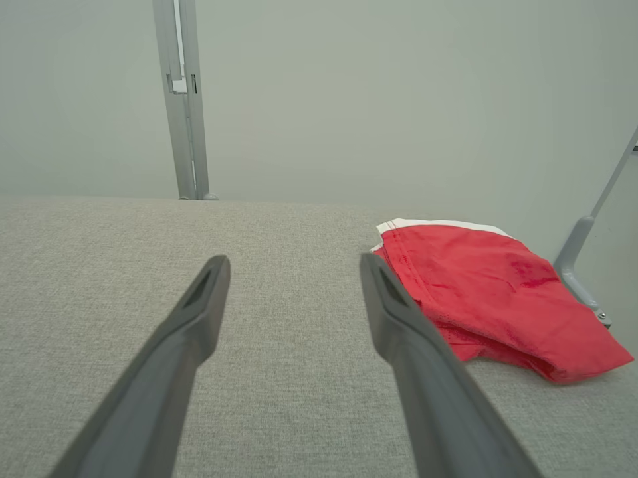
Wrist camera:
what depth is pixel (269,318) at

10.4 in

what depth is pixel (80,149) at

26.5 in

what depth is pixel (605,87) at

27.9 in

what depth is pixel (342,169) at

30.1 in

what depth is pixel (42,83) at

23.5 in

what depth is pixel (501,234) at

14.4 in

